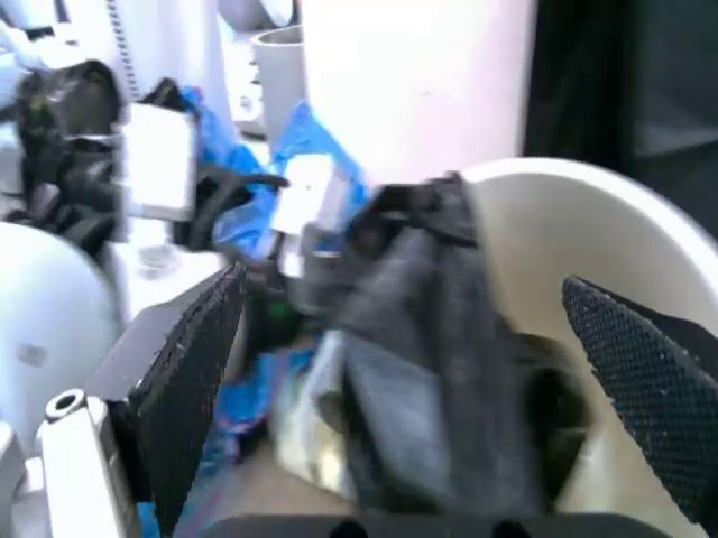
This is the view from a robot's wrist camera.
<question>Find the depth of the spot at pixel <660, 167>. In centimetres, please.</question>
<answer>30.3 cm</answer>
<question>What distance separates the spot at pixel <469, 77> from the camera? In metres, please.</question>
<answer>0.478 m</answer>
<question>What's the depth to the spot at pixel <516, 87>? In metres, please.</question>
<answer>0.439 m</answer>
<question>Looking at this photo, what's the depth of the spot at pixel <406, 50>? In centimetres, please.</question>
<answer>53.4 cm</answer>
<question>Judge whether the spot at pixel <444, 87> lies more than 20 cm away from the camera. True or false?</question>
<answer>true</answer>
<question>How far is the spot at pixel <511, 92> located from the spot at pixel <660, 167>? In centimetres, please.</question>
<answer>18.5 cm</answer>
